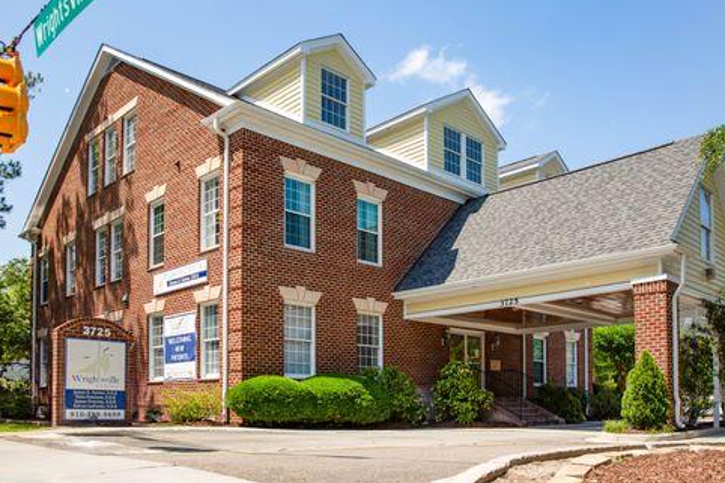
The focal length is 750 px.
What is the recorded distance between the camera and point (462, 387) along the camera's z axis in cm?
2161

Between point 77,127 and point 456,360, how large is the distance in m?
16.1

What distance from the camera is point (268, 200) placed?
19372 mm

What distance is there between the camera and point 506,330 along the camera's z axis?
2543cm

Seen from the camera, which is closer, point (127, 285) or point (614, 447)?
point (614, 447)

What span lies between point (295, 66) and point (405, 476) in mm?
15490

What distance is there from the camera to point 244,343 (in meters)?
18.1

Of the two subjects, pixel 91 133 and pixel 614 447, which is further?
pixel 91 133

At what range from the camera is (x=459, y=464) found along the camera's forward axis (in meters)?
9.54

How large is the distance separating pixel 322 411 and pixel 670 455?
32.6 ft

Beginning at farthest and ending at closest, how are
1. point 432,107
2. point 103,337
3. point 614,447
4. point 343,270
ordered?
point 432,107 > point 343,270 > point 103,337 > point 614,447

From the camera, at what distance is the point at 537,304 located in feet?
66.2

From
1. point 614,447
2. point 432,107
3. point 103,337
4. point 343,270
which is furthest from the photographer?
point 432,107

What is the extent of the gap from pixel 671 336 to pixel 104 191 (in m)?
18.5

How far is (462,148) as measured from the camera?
2651cm

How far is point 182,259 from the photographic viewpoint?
2088 centimetres

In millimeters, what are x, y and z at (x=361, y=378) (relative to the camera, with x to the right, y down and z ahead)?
(-17, 3504, 19151)

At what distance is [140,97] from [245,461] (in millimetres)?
16813

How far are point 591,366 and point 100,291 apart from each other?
1996 cm

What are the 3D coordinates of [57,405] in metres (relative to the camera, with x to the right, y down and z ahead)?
(-6.65, 3.59, 16.60)

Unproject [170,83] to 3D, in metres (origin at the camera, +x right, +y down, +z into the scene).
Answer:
(-5.57, -4.59, 22.27)

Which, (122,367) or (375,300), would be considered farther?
(375,300)

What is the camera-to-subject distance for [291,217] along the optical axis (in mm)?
20075
